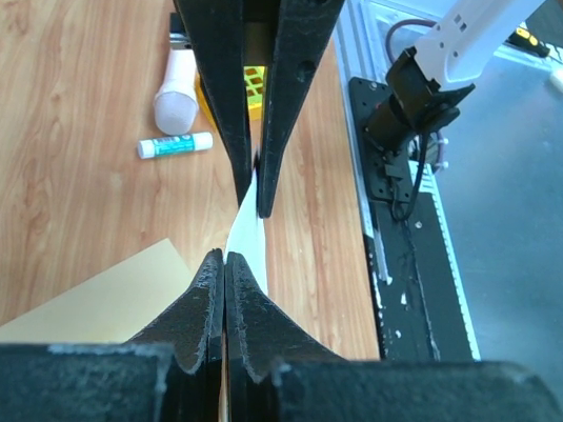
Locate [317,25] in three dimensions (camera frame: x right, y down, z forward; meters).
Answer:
(0.012, -0.065, 0.162)

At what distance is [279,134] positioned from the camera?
19.8cm

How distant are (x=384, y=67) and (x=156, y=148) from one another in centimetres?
42.2

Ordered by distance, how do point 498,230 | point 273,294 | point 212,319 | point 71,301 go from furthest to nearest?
1. point 498,230
2. point 273,294
3. point 71,301
4. point 212,319

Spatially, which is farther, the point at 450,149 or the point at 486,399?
the point at 450,149

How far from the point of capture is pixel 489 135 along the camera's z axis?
0.763 meters

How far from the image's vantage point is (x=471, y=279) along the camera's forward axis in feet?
1.990

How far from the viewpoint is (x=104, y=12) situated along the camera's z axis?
1.794ft

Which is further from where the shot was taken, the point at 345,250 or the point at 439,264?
the point at 439,264

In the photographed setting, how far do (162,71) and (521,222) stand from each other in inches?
21.54

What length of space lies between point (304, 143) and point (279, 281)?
0.194 metres

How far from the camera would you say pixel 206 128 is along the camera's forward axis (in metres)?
0.533

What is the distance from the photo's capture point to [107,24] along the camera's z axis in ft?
1.775

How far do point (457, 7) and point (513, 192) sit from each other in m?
0.352

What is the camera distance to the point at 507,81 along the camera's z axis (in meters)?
0.862

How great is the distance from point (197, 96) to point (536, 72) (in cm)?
71.0

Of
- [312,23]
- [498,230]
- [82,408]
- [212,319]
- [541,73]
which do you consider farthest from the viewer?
[541,73]

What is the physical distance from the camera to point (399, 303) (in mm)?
543

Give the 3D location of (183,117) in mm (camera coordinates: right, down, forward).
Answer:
(-107, -102, 486)

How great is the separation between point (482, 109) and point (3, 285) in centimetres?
74.4

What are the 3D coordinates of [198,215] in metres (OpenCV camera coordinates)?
(-0.090, 0.005, 0.481)

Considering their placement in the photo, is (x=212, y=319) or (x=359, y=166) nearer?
(x=212, y=319)

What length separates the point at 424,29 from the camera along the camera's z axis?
2.733ft
